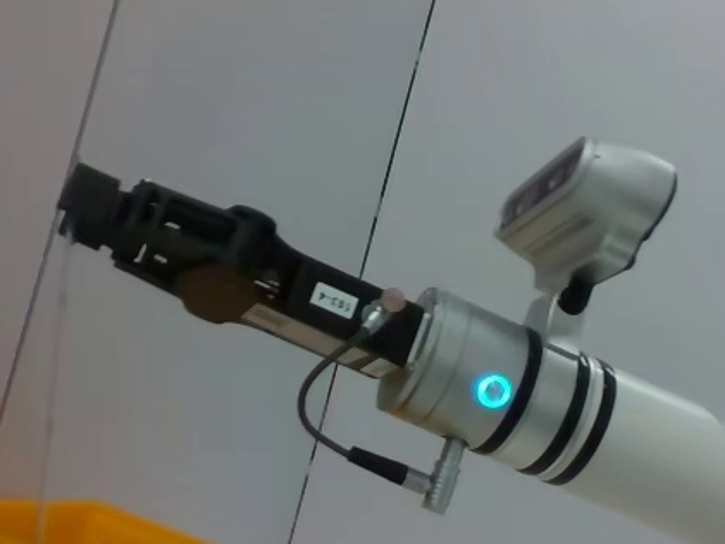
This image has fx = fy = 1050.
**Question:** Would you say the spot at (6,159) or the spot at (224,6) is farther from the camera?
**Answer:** the spot at (224,6)

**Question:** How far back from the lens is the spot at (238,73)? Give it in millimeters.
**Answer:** about 718 mm

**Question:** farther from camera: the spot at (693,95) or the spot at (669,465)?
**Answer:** the spot at (693,95)

